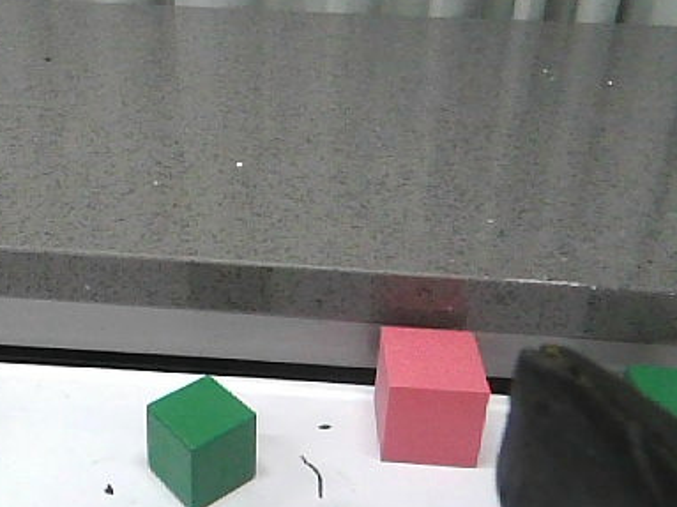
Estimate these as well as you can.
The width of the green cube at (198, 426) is 7.4 centimeters.
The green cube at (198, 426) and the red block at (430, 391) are 14.0 centimeters apart.
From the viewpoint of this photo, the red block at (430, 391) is 51.9 centimeters away.
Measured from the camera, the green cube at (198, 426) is 50.3 centimeters away.
